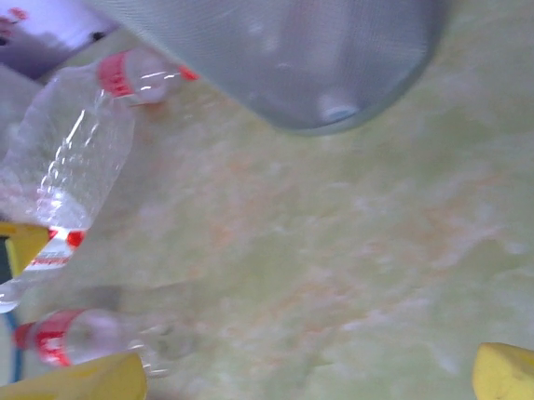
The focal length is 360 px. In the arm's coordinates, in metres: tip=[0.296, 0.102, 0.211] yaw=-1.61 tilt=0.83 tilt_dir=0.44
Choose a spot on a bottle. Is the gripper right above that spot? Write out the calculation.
Bottle: pixel (69, 337)
Where the gripper would land: (432, 338)
Error right in the image: about -0.328 m
Error up in the image: about 0.005 m
Image right, in the arm's axes = (cos(yaw), sin(yaw)) = (cos(-1.61), sin(-1.61)) = (-0.039, -0.999)
Image up, in the arm's axes = (-sin(yaw), cos(yaw)) = (0.999, -0.039)
Move = error right * image right + error up * image up = -0.328 * (-0.039, -0.999) + 0.005 * (0.999, -0.039) = (0.018, 0.327) m
Goal = tip + move = (0.296, 0.102) + (0.018, 0.327) = (0.314, 0.429) m
Distance to move = sqrt(0.018^2 + 0.327^2) = 0.327 m
Lined up (within 0.02 m)? 0.327 >= 0.02, so no
